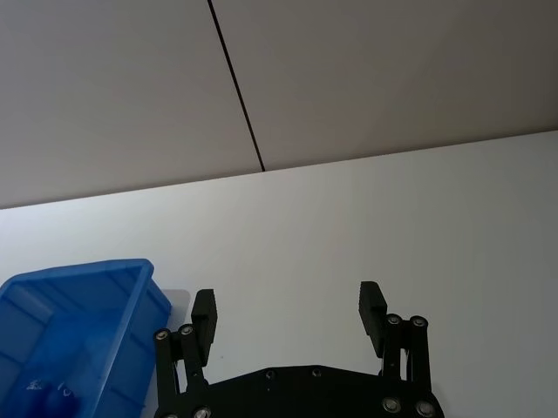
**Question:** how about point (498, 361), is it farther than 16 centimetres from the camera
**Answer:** yes

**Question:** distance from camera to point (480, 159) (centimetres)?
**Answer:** ~46 centimetres

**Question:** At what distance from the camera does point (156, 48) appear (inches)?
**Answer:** ~17 inches

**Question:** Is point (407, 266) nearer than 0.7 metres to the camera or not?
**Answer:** yes

